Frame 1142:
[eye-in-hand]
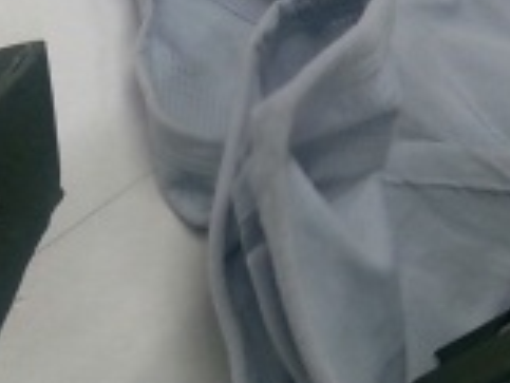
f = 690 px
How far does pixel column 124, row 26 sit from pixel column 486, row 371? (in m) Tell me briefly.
Roughly 0.189 meters in a straight line.
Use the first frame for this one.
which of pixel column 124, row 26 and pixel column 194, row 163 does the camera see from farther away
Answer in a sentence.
Pixel column 124, row 26 sits farther back.
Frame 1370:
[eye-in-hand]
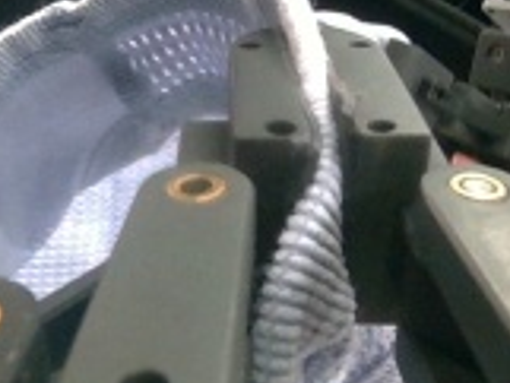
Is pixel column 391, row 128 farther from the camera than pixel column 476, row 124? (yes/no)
No
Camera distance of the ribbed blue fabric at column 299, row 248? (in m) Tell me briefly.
Close to 0.087 meters.
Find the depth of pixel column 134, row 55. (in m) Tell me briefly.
Looks like 0.155 meters.
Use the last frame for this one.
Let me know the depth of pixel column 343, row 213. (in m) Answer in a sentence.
Its depth is about 0.093 meters.
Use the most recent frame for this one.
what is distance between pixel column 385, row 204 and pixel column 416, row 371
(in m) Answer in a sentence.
They're about 0.022 meters apart.
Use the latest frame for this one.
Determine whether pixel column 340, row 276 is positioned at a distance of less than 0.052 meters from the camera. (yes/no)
No
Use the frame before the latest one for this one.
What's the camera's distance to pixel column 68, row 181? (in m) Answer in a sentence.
I'd say 0.227 meters.
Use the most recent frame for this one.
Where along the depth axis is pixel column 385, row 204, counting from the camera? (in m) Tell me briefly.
Looks like 0.092 meters.
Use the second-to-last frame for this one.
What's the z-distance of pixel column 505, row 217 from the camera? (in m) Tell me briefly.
0.243 meters or so.
